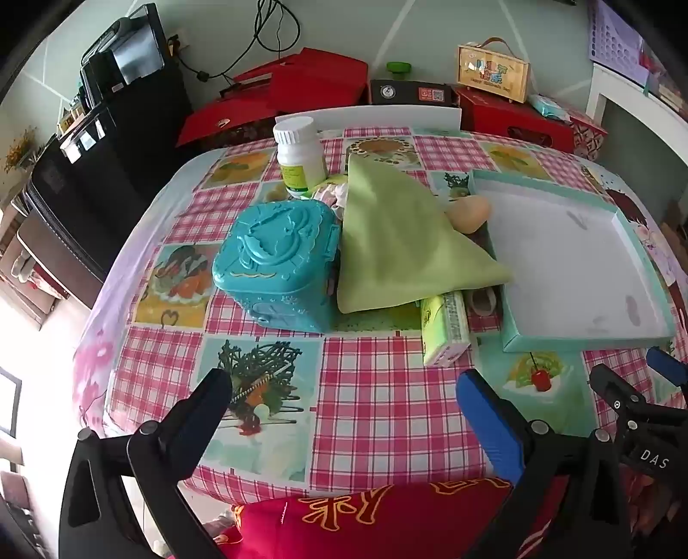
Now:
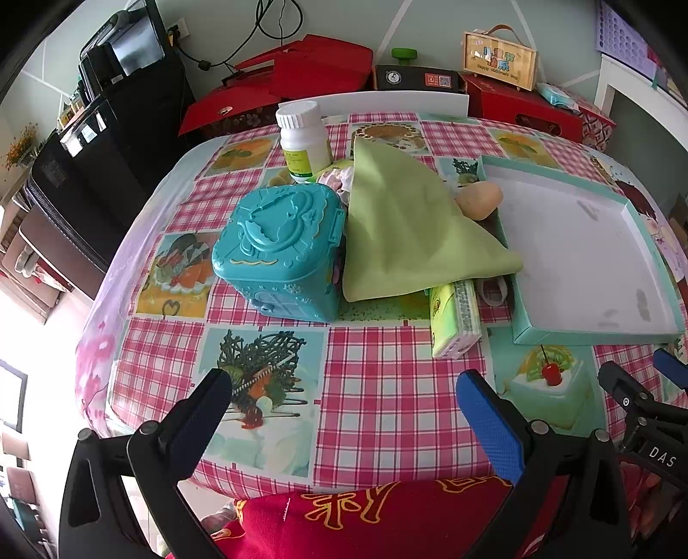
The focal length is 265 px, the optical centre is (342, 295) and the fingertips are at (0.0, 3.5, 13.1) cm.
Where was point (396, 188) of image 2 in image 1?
[389, 203]
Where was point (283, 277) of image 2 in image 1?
[281, 289]
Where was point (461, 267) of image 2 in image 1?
[451, 279]
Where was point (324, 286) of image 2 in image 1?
[319, 298]
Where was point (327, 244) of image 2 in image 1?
[323, 258]
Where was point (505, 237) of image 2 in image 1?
[494, 249]
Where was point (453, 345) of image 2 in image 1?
[443, 354]
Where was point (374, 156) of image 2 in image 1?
[367, 172]
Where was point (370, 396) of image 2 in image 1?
[363, 403]
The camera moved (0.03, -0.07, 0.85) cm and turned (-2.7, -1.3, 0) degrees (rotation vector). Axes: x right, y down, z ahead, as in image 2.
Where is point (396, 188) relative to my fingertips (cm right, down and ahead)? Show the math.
In image 1: (389, 203)
Lens distortion: small
Corrected for the turn = (389, 203) rotated by (2.7, 1.3, 0) degrees = (396, 188)
Parallax in x = 396 - 396 = 0 px, too small to triangulate
Estimated depth ≈ 16.3 cm
Right of the camera ≈ 3.6 cm
Down from the camera ≈ -7.1 cm
From the fingertips = (right, down, depth) - fingertips = (3.6, -7.1, 16.3) - (0.0, 3.5, 13.1) = (3.6, -10.6, 3.2) cm
Between the fingers? no
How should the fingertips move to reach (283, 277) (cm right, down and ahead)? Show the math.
In image 1: (281, 289)
Lens distortion: small
Corrected for the turn = (281, 289) rotated by (2.7, 1.3, 0) degrees = (287, 277)
Parallax in x = 287 - 283 = 4 px, too small to triangulate
Estimated depth ≈ 14.2 cm
Right of the camera = (x - centre x) · depth / focal length = (283 - 342) · 14.2 / 265 = -3.2 cm
Down from the camera = (y - centre y) · depth / focal length = (277 - 295) · 14.2 / 265 = -1.0 cm
From the fingertips = (right, down, depth) - fingertips = (-3.2, -1.0, 14.2) - (0.0, 3.5, 13.1) = (-3.2, -4.5, 1.1) cm
Between the fingers? no
